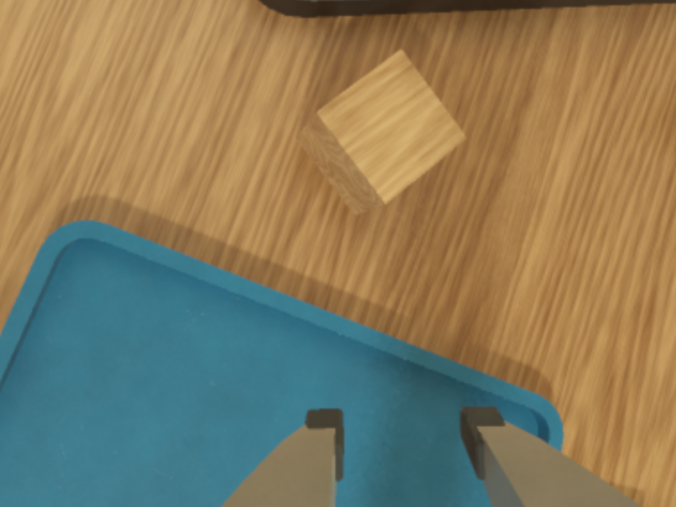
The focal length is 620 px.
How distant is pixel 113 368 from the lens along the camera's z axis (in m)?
0.273

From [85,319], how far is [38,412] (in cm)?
4.4

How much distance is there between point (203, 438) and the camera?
281 mm

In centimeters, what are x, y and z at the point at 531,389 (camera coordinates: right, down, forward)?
(10.0, 7.1, 32.6)

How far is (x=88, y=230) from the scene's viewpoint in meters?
0.263

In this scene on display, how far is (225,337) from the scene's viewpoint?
0.286m

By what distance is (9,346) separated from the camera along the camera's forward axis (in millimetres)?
254

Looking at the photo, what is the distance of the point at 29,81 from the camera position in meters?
0.272

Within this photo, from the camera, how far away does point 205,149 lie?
0.290 m

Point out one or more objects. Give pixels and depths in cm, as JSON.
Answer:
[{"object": "cube", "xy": [381, 135], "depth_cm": 26.1}, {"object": "tray", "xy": [176, 420], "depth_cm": 27.9}]

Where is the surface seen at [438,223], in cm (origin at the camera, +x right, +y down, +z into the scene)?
(5.1, -1.6, 31.7)

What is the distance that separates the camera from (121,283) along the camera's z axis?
0.903 ft
